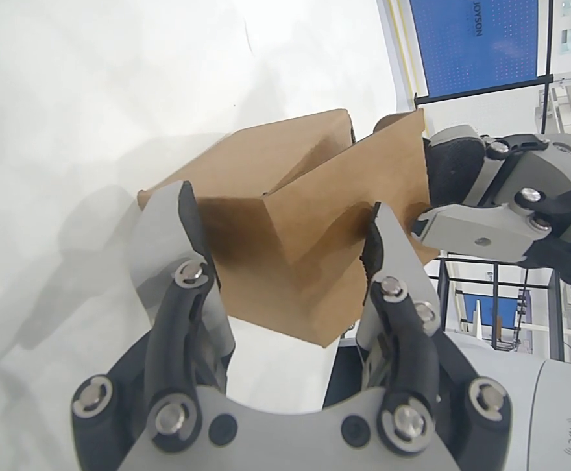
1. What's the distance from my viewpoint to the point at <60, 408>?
13 cm
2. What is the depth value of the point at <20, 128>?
11 cm
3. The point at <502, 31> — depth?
228 cm
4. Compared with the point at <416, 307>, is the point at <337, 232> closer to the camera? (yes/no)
No
